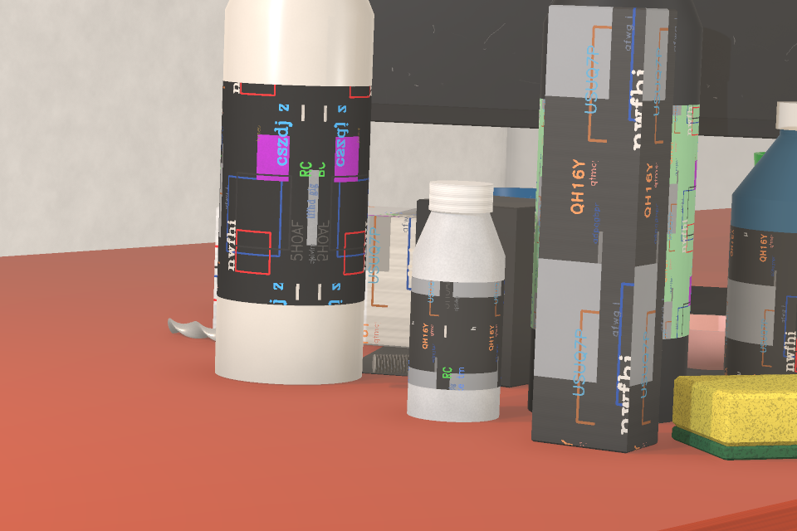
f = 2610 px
The distance between the camera and the bottle @ [457, 308] comes out to 1.21 m.
The depth at the box @ [603, 226] is 1.14 m.
Taking depth into account, the box @ [603, 226] and the spot at pixel [569, 198] are 0.02 m apart.
From the lens, the spot at pixel [131, 114] is about 4.48 m away.
